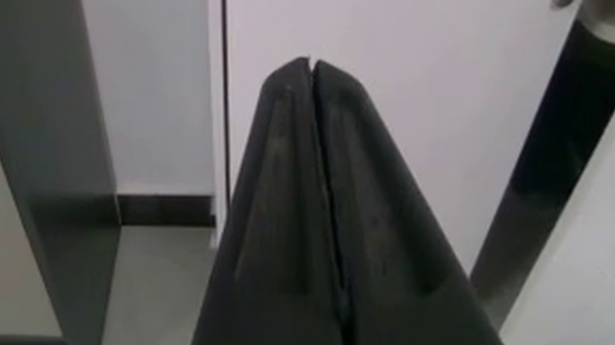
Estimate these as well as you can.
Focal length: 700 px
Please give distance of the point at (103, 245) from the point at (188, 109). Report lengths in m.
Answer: 0.221 m
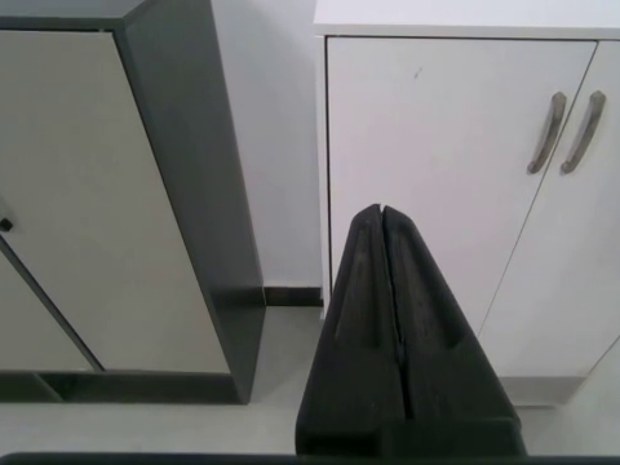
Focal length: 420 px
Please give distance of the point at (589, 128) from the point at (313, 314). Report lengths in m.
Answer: 0.764 m
